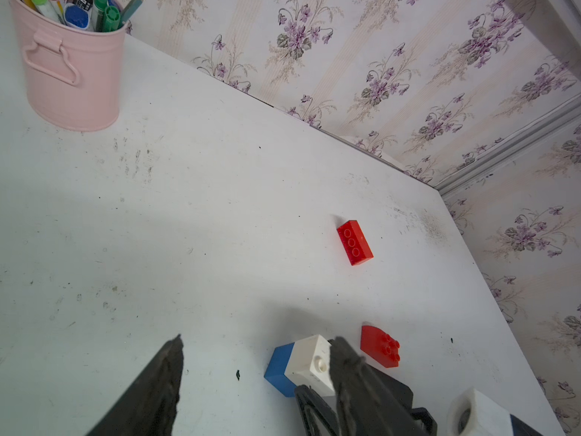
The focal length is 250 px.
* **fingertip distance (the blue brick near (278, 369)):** 18.4 cm
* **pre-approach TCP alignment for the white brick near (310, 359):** Right by 4.5 cm; down by 11.8 cm
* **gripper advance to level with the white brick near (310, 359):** 7.6 cm
